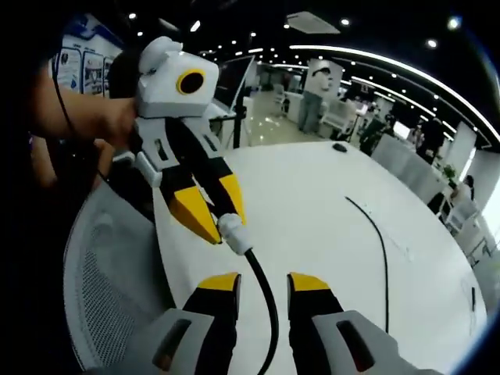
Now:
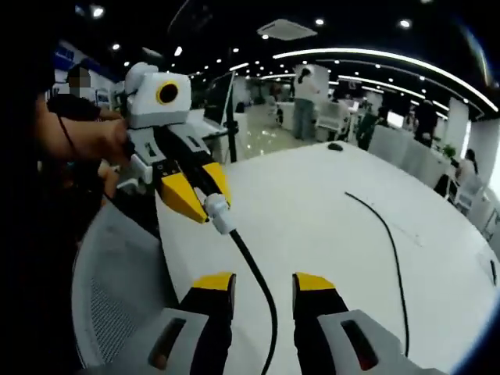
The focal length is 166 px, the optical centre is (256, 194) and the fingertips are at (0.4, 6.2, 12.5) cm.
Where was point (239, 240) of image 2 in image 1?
[251, 256]
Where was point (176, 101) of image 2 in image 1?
[198, 92]
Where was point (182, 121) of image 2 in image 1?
[200, 115]
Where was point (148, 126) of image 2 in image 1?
[160, 117]
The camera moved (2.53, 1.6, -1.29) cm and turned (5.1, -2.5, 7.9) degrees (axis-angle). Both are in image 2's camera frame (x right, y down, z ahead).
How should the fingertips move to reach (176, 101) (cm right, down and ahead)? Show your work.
Same point in image 1: (198, 92)
Lens distortion: too large to triangulate
Depth by eye ≈ 15.3 cm
Right of the camera ≈ -9.3 cm
Down from the camera ≈ -10.8 cm
Offset = (right, down, depth) - fingertips = (-9.3, -10.8, 15.3) - (0.4, 6.2, 12.5) = (-9.7, -17.0, 2.8) cm
Between the fingers? no
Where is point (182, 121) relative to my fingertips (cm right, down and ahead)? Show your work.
Same point in image 1: (200, 115)
Lens distortion: too large to triangulate
Depth by eye ≈ 18.2 cm
Right of the camera ≈ -9.5 cm
Down from the camera ≈ -9.4 cm
Offset = (right, down, depth) - fingertips = (-9.5, -9.4, 18.2) - (0.4, 6.2, 12.5) = (-9.9, -15.6, 5.7) cm
Between the fingers? no
